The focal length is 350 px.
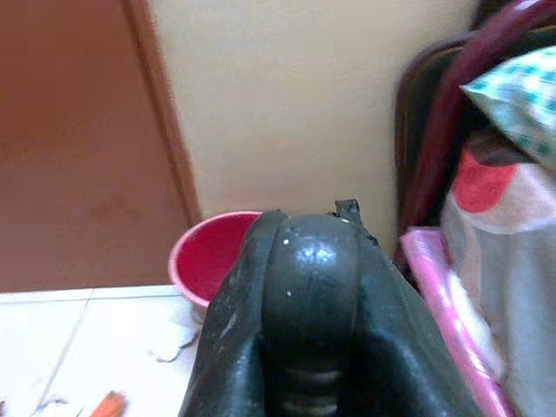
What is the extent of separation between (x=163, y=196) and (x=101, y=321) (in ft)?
1.35

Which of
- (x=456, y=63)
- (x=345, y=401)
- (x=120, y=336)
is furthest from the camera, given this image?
(x=120, y=336)

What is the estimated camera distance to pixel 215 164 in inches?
29.76

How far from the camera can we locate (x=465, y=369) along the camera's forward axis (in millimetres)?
469

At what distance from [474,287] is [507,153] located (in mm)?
191

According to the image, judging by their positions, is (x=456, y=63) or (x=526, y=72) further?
(x=456, y=63)

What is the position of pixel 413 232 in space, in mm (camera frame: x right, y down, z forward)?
(251, 53, 648)

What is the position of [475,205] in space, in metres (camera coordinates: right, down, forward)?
(0.278, 0.003, 0.494)

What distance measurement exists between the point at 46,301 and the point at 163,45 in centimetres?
81.8

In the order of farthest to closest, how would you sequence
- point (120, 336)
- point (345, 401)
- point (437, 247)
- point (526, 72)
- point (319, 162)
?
point (120, 336)
point (319, 162)
point (437, 247)
point (526, 72)
point (345, 401)

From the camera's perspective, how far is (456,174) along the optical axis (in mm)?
579

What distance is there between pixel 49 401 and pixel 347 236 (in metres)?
0.99

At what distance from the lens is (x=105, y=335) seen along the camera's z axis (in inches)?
35.67

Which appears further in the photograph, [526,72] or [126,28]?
[126,28]

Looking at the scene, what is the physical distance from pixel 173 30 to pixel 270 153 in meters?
0.28

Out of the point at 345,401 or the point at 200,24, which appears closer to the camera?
the point at 345,401

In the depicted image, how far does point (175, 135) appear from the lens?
28.01 inches

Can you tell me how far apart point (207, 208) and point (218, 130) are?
0.21 meters

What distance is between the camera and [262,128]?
27.20 inches

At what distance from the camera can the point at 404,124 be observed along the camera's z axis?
0.61 meters

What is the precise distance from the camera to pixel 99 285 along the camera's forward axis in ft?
3.27

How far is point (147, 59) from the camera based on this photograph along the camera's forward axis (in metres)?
0.62

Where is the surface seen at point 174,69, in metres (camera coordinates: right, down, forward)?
(-0.184, -0.239, 0.628)
